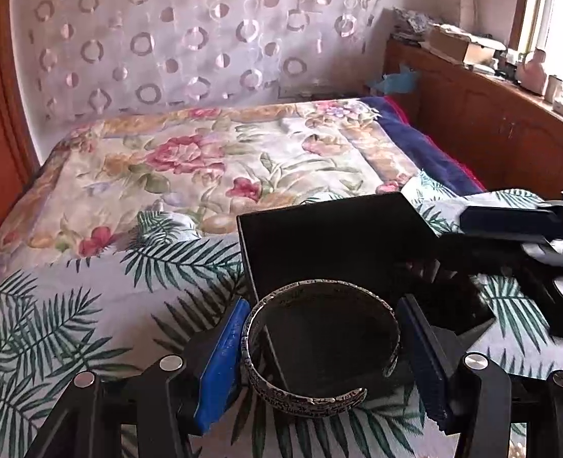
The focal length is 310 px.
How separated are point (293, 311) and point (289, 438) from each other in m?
0.088

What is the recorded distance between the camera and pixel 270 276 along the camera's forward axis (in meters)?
0.229

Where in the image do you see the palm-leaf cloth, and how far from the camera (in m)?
[85, 334], 0.197 m

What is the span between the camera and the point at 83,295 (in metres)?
0.224

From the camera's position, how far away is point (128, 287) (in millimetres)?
233

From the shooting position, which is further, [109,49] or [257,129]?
[109,49]

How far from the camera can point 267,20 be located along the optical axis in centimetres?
157.1

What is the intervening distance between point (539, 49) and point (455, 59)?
19.23 inches

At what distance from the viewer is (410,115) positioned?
1.651 metres

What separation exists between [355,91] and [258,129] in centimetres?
117.8

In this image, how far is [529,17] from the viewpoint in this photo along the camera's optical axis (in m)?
1.054

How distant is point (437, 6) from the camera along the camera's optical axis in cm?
153.8

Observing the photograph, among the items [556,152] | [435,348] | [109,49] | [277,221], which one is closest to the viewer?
[435,348]

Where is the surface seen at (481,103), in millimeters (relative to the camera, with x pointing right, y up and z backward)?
(952, 613, -1203)

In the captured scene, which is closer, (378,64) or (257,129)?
(257,129)

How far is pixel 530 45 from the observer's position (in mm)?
1161

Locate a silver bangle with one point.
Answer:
(322, 342)

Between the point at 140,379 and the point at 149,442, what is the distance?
0.073 ft

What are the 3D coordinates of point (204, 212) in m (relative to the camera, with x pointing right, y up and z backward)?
(-0.185, 0.037, -0.731)
